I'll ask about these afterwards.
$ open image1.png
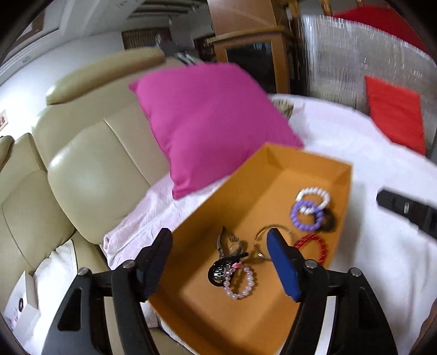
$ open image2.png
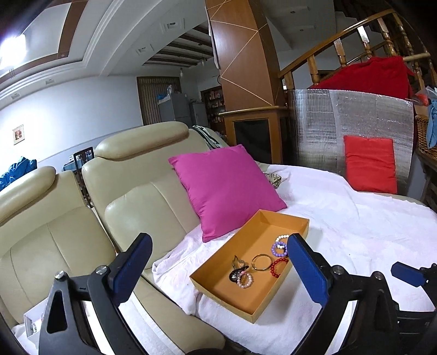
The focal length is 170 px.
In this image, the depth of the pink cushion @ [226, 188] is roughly 24 inches.
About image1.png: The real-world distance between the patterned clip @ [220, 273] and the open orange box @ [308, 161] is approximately 11 inches.
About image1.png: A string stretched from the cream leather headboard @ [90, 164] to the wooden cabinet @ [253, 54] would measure 35 inches.
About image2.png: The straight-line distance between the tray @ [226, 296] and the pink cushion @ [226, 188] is 15 inches.
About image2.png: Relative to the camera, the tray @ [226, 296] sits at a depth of 14 inches.
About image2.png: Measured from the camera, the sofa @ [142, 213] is 22 inches away.
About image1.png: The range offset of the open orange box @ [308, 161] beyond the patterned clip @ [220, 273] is 4 inches.
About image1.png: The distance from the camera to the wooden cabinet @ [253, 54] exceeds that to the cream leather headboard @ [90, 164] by 14 inches.
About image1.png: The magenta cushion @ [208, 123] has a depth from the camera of 13 inches.
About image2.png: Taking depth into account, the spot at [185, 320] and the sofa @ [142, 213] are 16 inches apart.
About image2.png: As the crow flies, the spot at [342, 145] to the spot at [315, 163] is 10 inches.
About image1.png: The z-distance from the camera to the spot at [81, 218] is 12 inches.
